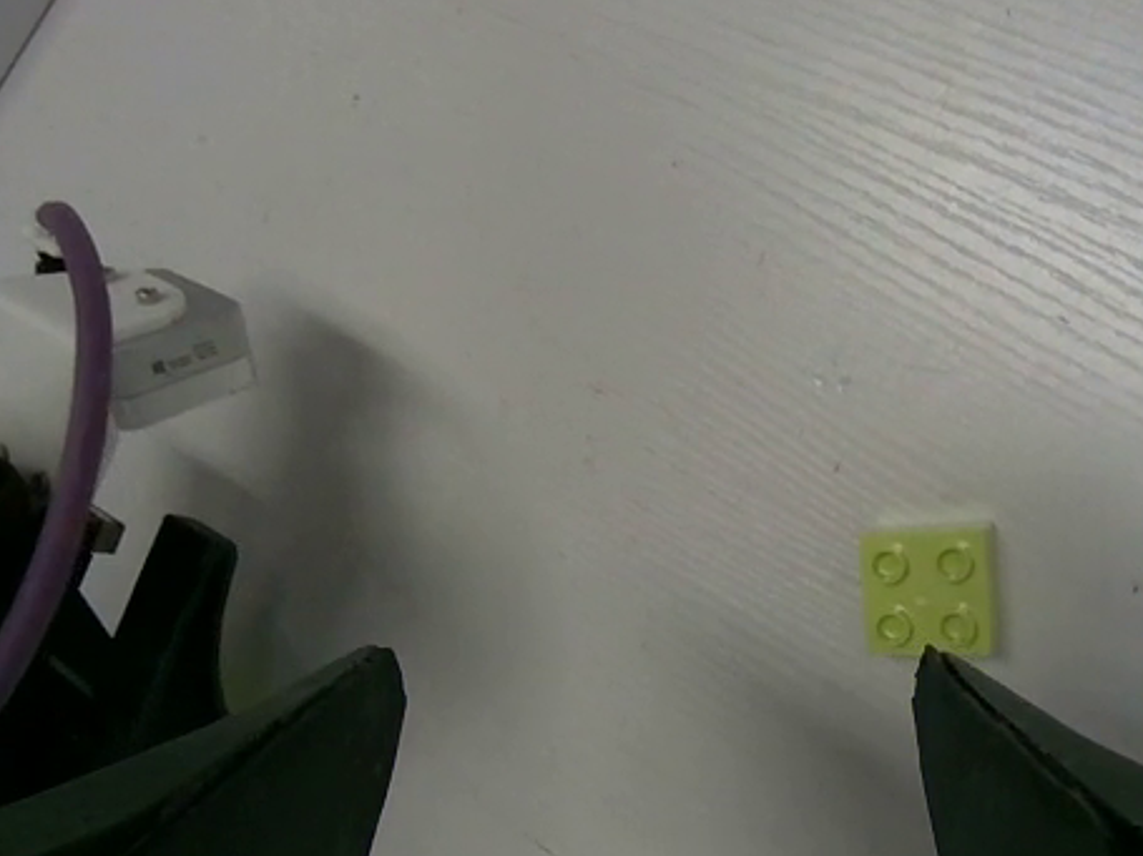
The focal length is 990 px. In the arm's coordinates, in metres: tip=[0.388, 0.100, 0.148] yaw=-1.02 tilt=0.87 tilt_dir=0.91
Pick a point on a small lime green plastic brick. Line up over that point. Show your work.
Small lime green plastic brick: pixel (925, 578)
Where the gripper would land: (861, 585)
Gap right in the image ≈ 0.021 m
Gap up in the image ≈ 0.005 m
Image right, in the arm's axes = (cos(yaw), sin(yaw)) = (cos(-1.02), sin(-1.02)) = (0.523, -0.852)
Image up, in the arm's axes = (-sin(yaw), cos(yaw)) = (0.852, 0.523)
Move = gap right × image right + gap up × image up = 0.021 × (0.523, -0.852) + 0.005 × (0.852, 0.523) = (0.015, -0.015) m
New position = tip + move = (0.388, 0.100) + (0.015, -0.015) = (0.403, 0.085) m
Distance to move = √(0.015² + (-0.015)²) = 0.021 m
Lined up before the move (within 0.02 m)? 0.021 ≥ 0.02, so no
